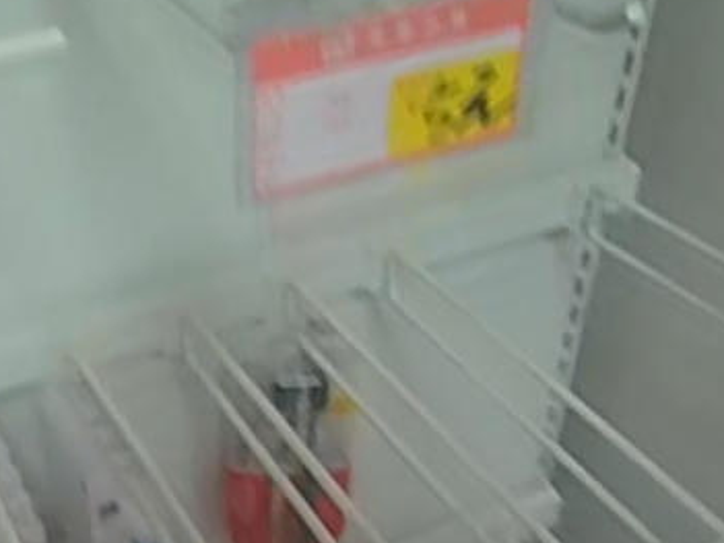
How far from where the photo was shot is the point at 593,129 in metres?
0.804

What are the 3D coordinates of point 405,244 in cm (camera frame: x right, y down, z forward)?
(2.4, -1.5, 69.6)

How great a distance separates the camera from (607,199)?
76.8 centimetres

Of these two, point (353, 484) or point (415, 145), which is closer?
point (415, 145)

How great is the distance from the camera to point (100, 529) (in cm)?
59.0

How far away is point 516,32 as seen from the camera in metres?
0.277

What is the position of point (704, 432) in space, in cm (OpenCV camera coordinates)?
(24.1, 11.6, 87.0)

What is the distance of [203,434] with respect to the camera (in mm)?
763

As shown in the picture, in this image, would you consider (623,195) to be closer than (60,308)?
No

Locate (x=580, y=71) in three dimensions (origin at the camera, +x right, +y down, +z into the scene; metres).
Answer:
(0.136, -0.126, 0.787)

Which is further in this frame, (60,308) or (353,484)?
(353,484)

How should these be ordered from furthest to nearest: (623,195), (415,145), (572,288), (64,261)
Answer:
(572,288)
(623,195)
(64,261)
(415,145)

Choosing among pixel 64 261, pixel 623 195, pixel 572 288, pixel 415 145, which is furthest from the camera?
pixel 572 288

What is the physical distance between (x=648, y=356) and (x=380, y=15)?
0.665m

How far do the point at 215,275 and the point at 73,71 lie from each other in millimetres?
140

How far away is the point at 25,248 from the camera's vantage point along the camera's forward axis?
60.6 centimetres

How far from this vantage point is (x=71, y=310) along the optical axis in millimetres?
627

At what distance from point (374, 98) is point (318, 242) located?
432 mm

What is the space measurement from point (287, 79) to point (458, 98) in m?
0.047

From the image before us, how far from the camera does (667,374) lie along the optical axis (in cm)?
87.6

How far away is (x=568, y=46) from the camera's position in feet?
2.544

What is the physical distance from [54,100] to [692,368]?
0.492 meters

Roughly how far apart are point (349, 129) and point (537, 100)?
1.772 feet
